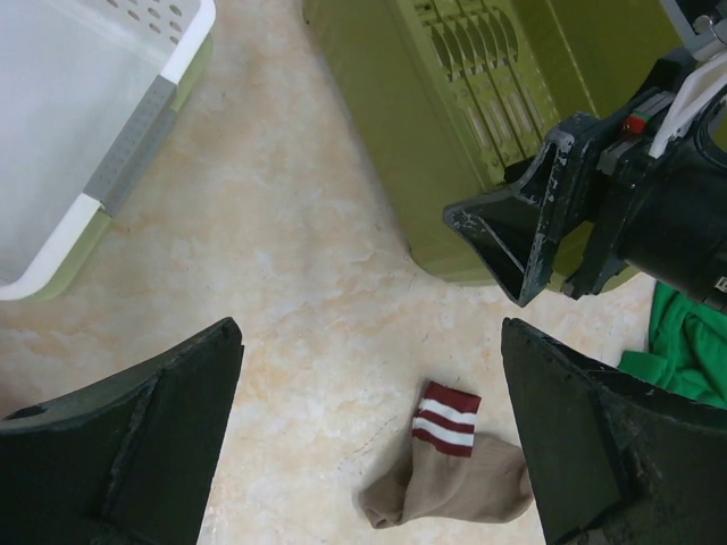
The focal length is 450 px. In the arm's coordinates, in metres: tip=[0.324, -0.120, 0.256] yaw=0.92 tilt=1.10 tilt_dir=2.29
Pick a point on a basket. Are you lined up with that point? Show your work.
Basket: pixel (99, 73)
Spot straight below the gripper: (270, 347)
Offset right in the image ~ -0.144 m
Offset up in the image ~ 0.209 m
Image right, in the arm's axes = (cos(yaw), sin(yaw)) = (cos(0.92), sin(0.92)) = (0.606, 0.796)
Image up, in the arm's axes = (-sin(yaw), cos(yaw)) = (-0.796, 0.606)
Move = offset right * image right + offset up * image up = -0.144 * (0.606, 0.796) + 0.209 * (-0.796, 0.606) = (-0.254, 0.012) m
Target = tip + move = (0.324, -0.120) + (-0.254, 0.012) = (0.070, -0.108) m
Length of the move = sqrt((-0.254)**2 + 0.012**2) = 0.254 m
Lined up (within 0.02 m)? 0.254 >= 0.02, so no
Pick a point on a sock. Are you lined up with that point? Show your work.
Sock: pixel (456, 471)
Spot straight below the gripper: (270, 347)
Offset right in the image ~ 0.168 m
Offset up in the image ~ -0.110 m
Image right, in the arm's axes = (cos(yaw), sin(yaw)) = (cos(0.92), sin(0.92)) = (0.606, 0.796)
Image up, in the arm's axes = (-sin(yaw), cos(yaw)) = (-0.796, 0.606)
Move = offset right * image right + offset up * image up = 0.168 * (0.606, 0.796) + (-0.110) * (-0.796, 0.606) = (0.189, 0.067) m
Target = tip + move = (0.324, -0.120) + (0.189, 0.067) = (0.513, -0.053) m
Length of the move = sqrt(0.189**2 + 0.067**2) = 0.201 m
Lined up (within 0.02 m)? 0.201 >= 0.02, so no
